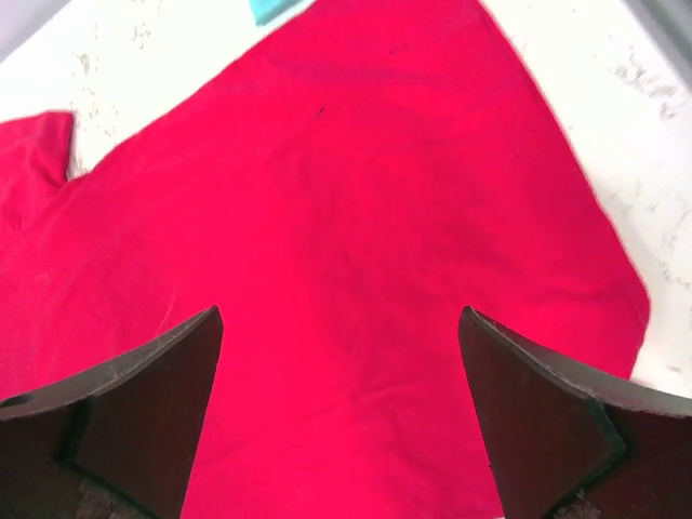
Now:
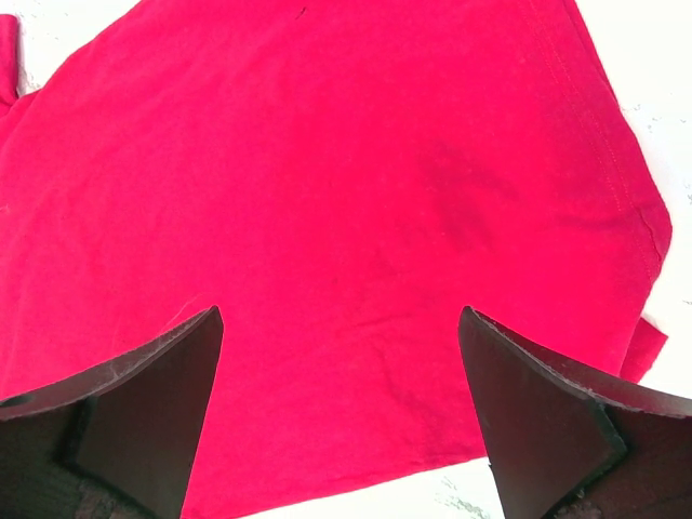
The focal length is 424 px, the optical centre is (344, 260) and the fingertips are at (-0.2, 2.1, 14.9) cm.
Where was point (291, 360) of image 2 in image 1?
[306, 422]
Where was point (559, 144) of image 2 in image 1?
[549, 226]
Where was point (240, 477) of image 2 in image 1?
out of view
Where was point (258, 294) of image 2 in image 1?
[277, 359]
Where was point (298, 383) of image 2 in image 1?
[313, 445]
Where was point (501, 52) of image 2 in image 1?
[493, 151]
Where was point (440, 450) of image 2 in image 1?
[452, 512]
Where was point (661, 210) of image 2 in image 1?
[639, 285]
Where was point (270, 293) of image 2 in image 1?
[288, 358]
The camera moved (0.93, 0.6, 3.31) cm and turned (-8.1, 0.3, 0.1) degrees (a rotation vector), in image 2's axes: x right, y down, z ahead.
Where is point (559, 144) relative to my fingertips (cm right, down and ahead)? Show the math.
Same point in image 1: (549, 226)
Lens distortion: small, but there's too little parallax to triangulate reliably
Estimated depth ~ 25.9 cm
Right of the camera ~ 13.3 cm
Down from the camera ~ -7.2 cm
Offset = (right, down, depth) - fingertips = (13.3, -7.2, 25.9) - (-0.2, 2.1, 14.9) = (13.5, -9.3, 11.0) cm
Between the fingers? no
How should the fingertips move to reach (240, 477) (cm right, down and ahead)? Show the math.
Same point in image 1: out of view, so can't triangulate
Estimated depth ~ 34.6 cm
Right of the camera ~ -8.5 cm
Down from the camera ~ 17.9 cm
Offset = (right, down, depth) - fingertips = (-8.5, 17.9, 34.6) - (-0.2, 2.1, 14.9) = (-8.3, 15.8, 19.7) cm
Between the fingers? no
